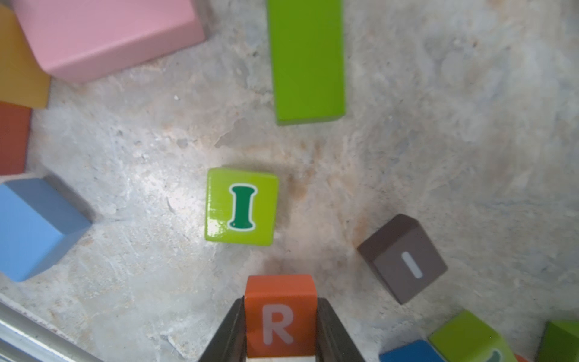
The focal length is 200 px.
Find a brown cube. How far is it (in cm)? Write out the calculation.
Position in the image: (403, 259)
Edges: (378, 277), (428, 237)
Apparent size = sqrt((428 - 378)^2 + (277 - 237)^2) = 64 px
Actual size ≈ 3.0 cm
Depth = focal length * actual size / apparent size = 200 * 3.0 / 64 = 9.4 cm
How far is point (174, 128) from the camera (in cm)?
9.7
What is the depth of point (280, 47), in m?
0.08
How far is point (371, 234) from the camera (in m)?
0.11
